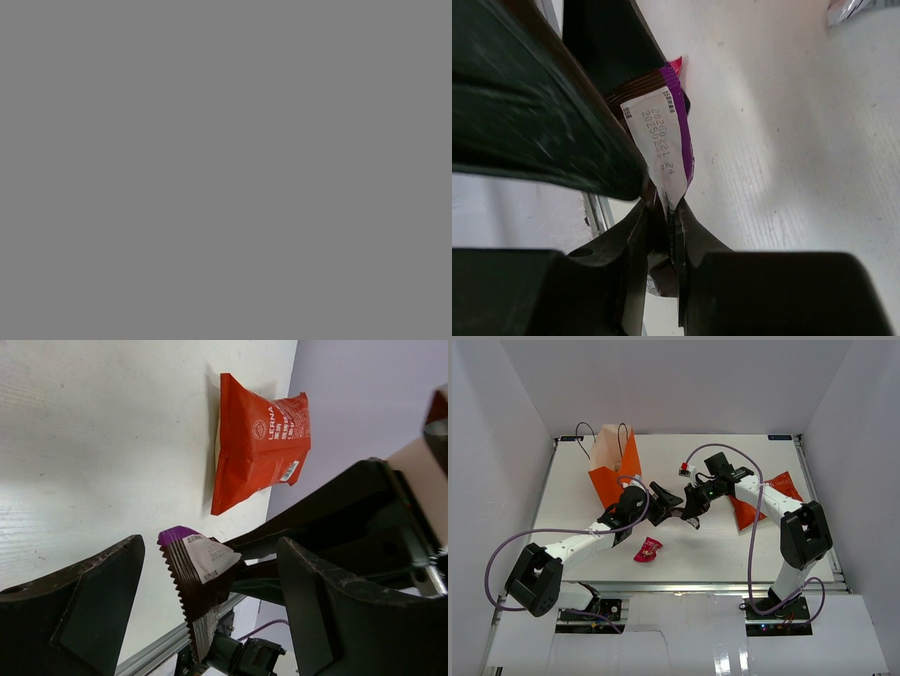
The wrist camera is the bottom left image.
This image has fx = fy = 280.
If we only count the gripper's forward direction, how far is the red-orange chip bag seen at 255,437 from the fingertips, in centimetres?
23.8 centimetres

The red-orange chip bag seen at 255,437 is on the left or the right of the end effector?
right

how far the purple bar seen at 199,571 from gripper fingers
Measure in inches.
0.9 inches

